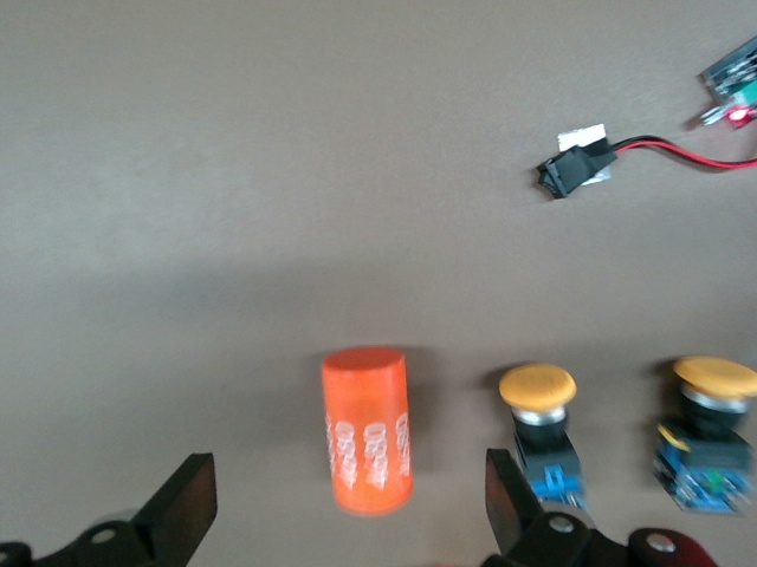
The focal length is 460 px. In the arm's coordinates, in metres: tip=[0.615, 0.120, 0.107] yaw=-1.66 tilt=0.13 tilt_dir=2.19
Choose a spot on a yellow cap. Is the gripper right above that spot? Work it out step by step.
Yellow cap: at (722, 378)
Where the gripper would land: (375, 387)
Gap right in the picture ~ 0.180 m
Gap up in the picture ~ -0.001 m
Picture right, in the arm's axes = (cos(yaw), sin(yaw)) = (cos(-1.66), sin(-1.66)) = (-0.089, -0.996)
Picture up, in the arm's axes = (-sin(yaw), cos(yaw)) = (0.996, -0.089)
Move = gap right * picture right + gap up * picture up = 0.180 * (-0.089, -0.996) + (-0.001) * (0.996, -0.089) = (-0.017, -0.179) m
New position = tip + move = (0.615, 0.120) + (-0.017, -0.179) = (0.598, -0.059) m
Distance to move = sqrt((-0.017)**2 + (-0.179)**2) = 0.180 m
Lined up (within 0.02 m)? 0.180 >= 0.02, so no
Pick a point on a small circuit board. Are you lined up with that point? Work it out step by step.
Small circuit board: at (731, 77)
Where the gripper would land: (375, 387)
Gap right in the picture ~ 0.181 m
Gap up in the picture ~ 0.152 m
Picture right, in the arm's axes = (cos(yaw), sin(yaw)) = (cos(-1.66), sin(-1.66)) = (-0.089, -0.996)
Picture up, in the arm's axes = (-sin(yaw), cos(yaw)) = (0.996, -0.089)
Move = gap right * picture right + gap up * picture up = 0.181 * (-0.089, -0.996) + 0.152 * (0.996, -0.089) = (0.135, -0.194) m
New position = tip + move = (0.615, 0.120) + (0.135, -0.194) = (0.750, -0.074) m
Distance to move = sqrt(0.135**2 + (-0.194)**2) = 0.236 m
Lined up (within 0.02 m)? 0.236 >= 0.02, so no
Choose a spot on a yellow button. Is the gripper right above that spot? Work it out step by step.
Yellow button: at (539, 386)
Where the gripper would land: (375, 387)
Gap right in the picture ~ 0.086 m
Gap up in the picture ~ -0.005 m
Picture right, in the arm's axes = (cos(yaw), sin(yaw)) = (cos(-1.66), sin(-1.66)) = (-0.089, -0.996)
Picture up, in the arm's axes = (-sin(yaw), cos(yaw)) = (0.996, -0.089)
Move = gap right * picture right + gap up * picture up = 0.086 * (-0.089, -0.996) + (-0.005) * (0.996, -0.089) = (-0.013, -0.085) m
New position = tip + move = (0.615, 0.120) + (-0.013, -0.085) = (0.602, 0.035) m
Distance to move = sqrt((-0.013)**2 + (-0.085)**2) = 0.086 m
Lined up (within 0.02 m)? 0.086 >= 0.02, so no
